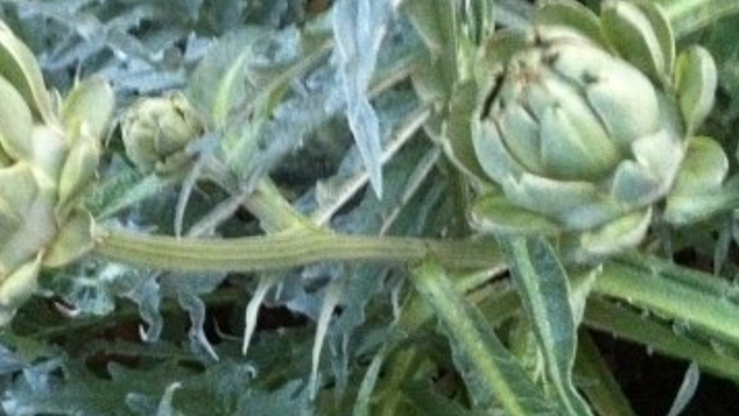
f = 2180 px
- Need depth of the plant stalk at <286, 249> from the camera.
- 69.1 centimeters
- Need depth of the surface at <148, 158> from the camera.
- 71.3 centimeters
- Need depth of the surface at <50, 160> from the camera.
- 63.9 centimeters
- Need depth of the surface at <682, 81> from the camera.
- 65.3 centimeters
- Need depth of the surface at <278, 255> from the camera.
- 69.0 centimeters
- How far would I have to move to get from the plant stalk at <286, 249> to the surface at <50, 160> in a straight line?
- 9.3 centimeters
